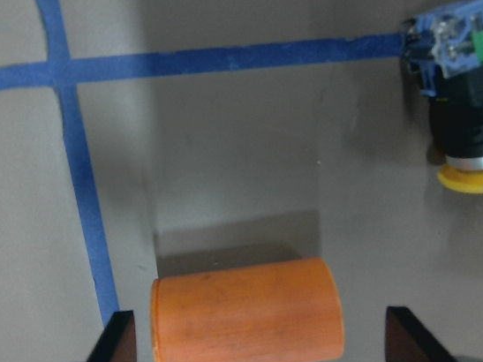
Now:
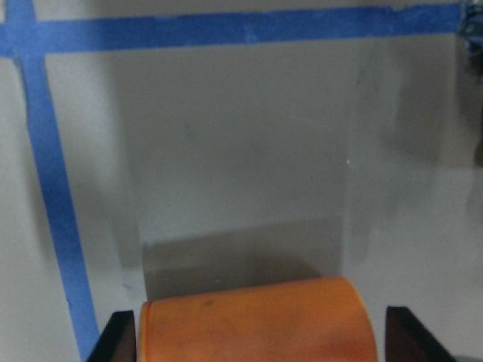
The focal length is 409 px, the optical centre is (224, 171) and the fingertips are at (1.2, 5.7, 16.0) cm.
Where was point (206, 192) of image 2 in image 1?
[204, 189]
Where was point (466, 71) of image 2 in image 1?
[411, 87]
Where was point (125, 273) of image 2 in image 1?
[140, 256]
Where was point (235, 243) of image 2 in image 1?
[229, 231]
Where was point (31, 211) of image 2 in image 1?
[65, 205]
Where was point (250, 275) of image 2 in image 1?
[242, 259]
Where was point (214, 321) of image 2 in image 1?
[210, 290]
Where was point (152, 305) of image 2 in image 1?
[161, 281]
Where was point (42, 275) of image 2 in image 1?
[74, 258]
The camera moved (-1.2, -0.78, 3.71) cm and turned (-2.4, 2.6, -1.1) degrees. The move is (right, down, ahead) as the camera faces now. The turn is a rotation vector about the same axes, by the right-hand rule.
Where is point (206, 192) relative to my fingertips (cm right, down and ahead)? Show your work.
In image 1: (204, 189)
Lens distortion: small
Without the rotation = (204, 189) rotated by (2.4, -2.6, 1.1) degrees = (185, 171)
Shift in x = 185 - 206 = -21 px
Pixels from centre = 185 - 224 = -39 px
Depth = (focal length · move right - pixels from centre · move ahead) / shift = (409 · (-1.2) - (-39) · 3.71) / (-21) = (-490.8 - (-144.69)) / (-21) = -346.11 / (-21) = 16.5 cm
Right of the camera = (x - centre x) · depth / focal length = (206 - 224) · 16.5 / 409 = -0.7 cm
Down from the camera = (y - centre y) · depth / focal length = (192 - 171) · 16.5 / 409 = 0.8 cm
Offset = (right, down, depth) - fingertips = (-0.7, 0.8, 16.5) - (1.2, 5.7, 16.0) = (-1.9, -4.9, 0.5) cm
Would closing now pinch that exact spot? no
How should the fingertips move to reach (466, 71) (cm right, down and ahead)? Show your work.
In image 1: (411, 87)
Lens distortion: small
Without the rotation = (411, 87) rotated by (2.4, -2.6, 1.1) degrees = (392, 74)
Shift in x = 392 - 466 = -74 px
Pixels from centre = 392 - 224 = 168 px
Depth = (focal length · move right - pixels from centre · move ahead) / shift = (409 · (-1.2) - 168 · 3.71) / (-74) = (-490.8 - 623.28) / (-74) = -1114.08 / (-74) = 15.1 cm
Right of the camera = (x - centre x) · depth / focal length = (466 - 224) · 15.1 / 409 = 8.9 cm
Down from the camera = (y - centre y) · depth / focal length = (71 - 171) · 15.1 / 409 = -3.7 cm
Offset = (right, down, depth) - fingertips = (8.9, -3.7, 15.1) - (1.2, 5.7, 16.0) = (7.7, -9.4, -0.9) cm
Would closing now pinch that exact spot? no
